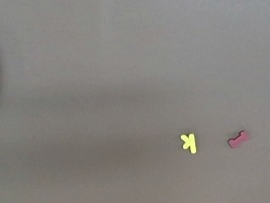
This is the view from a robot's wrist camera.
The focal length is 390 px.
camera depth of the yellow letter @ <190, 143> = 64.1cm
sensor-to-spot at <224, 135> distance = 63.9cm
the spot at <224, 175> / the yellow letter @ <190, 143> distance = 8.1cm
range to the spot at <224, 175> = 65.2cm
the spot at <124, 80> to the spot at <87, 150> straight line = 13.5cm
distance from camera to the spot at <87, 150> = 66.8cm
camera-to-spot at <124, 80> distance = 63.8cm
